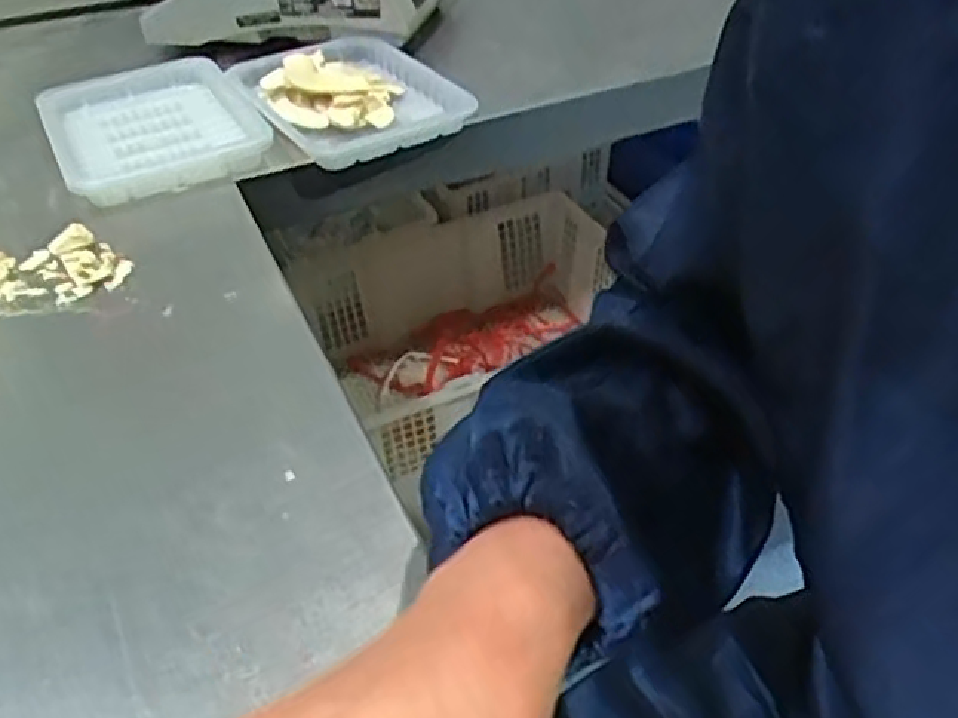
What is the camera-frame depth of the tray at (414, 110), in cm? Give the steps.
Edge pixels: (226, 72), (476, 109)
Physical size across the view ≈ 19.2 cm
Size in pixels = √((476 − 226)² + (109 − 72)²) = 253 px
Focal length ≈ 890 px
Distance = focal length × physical size / size in pixels = 890 × 19.2 / 253 = 67.5 cm
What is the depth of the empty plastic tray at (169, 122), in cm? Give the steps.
Edge pixels: (60, 174), (271, 125)
Physical size across the view ≈ 15.4 cm
Size in pixels = √((271 − 60)² + (174 − 125)²) = 217 px
Distance = focal length × physical size / size in pixels = 890 × 15.4 / 217 = 63.2 cm
